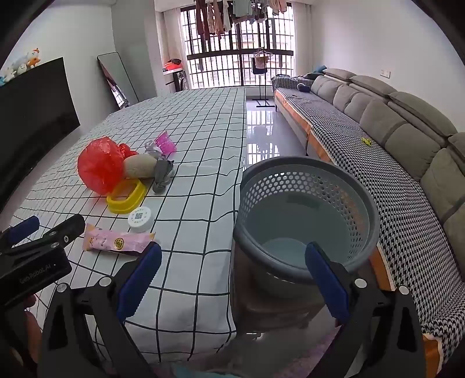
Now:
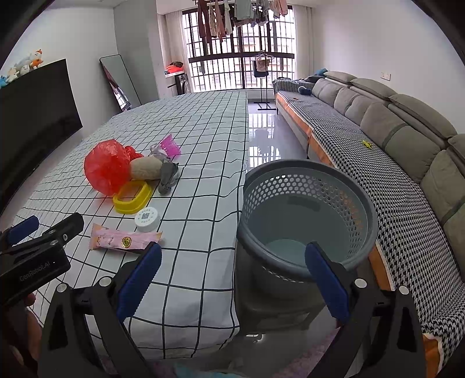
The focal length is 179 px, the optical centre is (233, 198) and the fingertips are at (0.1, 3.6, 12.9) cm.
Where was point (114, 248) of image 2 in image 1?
[106, 249]
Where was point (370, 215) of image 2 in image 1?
[371, 213]
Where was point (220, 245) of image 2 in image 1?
[215, 247]
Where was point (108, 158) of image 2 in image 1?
[101, 156]
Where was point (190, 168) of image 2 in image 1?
[186, 165]
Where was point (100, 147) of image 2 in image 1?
[93, 145]
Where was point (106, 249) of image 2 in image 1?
[99, 250]
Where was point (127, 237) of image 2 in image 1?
[120, 238]
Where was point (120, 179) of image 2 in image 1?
[114, 178]
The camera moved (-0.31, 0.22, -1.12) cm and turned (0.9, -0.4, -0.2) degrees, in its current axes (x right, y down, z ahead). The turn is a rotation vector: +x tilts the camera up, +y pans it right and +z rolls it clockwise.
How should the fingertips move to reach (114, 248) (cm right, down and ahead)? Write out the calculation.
Match in image 1: (106, 249)
Lens distortion: too large to triangulate
Estimated depth ≈ 18.8 cm
Right of the camera ≈ -15.4 cm
Down from the camera ≈ 6.4 cm
Offset = (right, down, depth) - fingertips = (-15.4, 6.4, 18.8) - (0.1, 3.6, 12.9) = (-15.5, 2.8, 5.9) cm
Would closing now pinch that exact spot? no
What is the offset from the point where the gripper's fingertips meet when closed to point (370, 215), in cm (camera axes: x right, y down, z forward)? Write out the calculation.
Match in image 1: (371, 213)
Lens distortion: too large to triangulate
Estimated depth ≈ 24.4 cm
Right of the camera ≈ 23.9 cm
Down from the camera ≈ 2.9 cm
Offset = (right, down, depth) - fingertips = (23.9, 2.9, 24.4) - (0.1, 3.6, 12.9) = (23.8, -0.7, 11.5) cm
Would closing now pinch that exact spot? no
